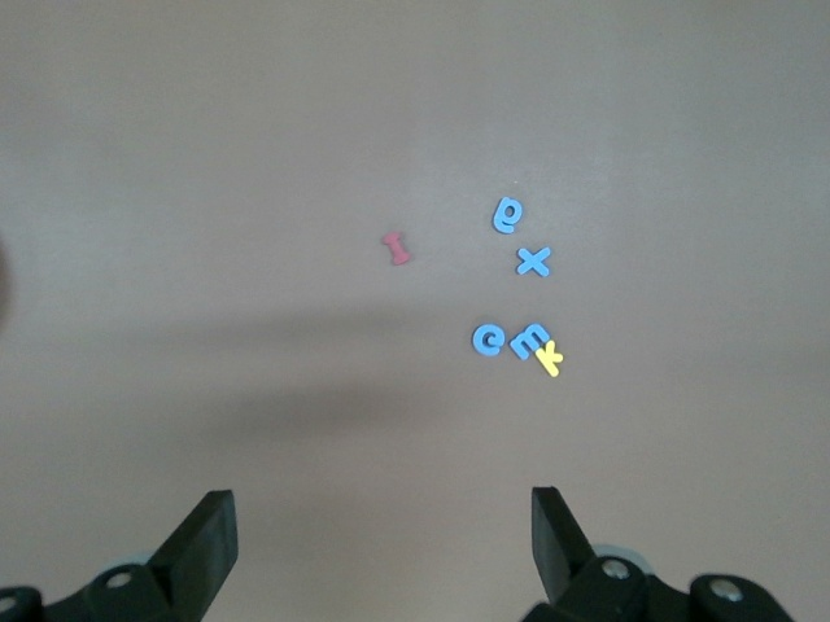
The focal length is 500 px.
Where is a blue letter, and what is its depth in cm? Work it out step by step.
Position in the image: (488, 337)
Edge pixels: (472, 340), (505, 340)
Size in the image = 505 - 472 = 33 px
Real size ≈ 3.3 cm
Distance = focal length × real size / size in the image = 500 × 3.3 / 33 = 50.0 cm
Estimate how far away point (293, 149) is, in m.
0.498
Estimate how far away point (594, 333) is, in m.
0.513
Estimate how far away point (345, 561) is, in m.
0.548
